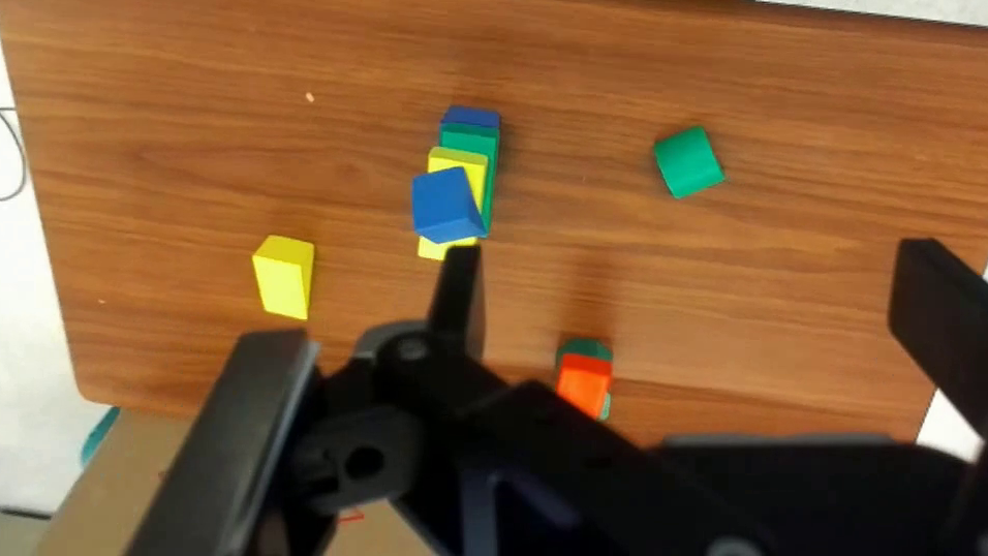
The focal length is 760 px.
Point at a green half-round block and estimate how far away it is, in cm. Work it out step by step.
Pixel: (688, 164)
Edge pixels: (675, 133), (699, 191)
Size in the image = sqrt((699 - 675)**2 + (191 - 133)**2) = 63 px
True size ~ 3.5 cm
Distance = focal length * true size / size in the image = 760 * 3.5 / 63 = 42.2 cm
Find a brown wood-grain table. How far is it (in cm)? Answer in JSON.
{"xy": [564, 214], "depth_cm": 46.2}
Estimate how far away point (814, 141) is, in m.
0.426
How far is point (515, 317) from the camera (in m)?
0.498
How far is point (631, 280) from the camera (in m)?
0.476
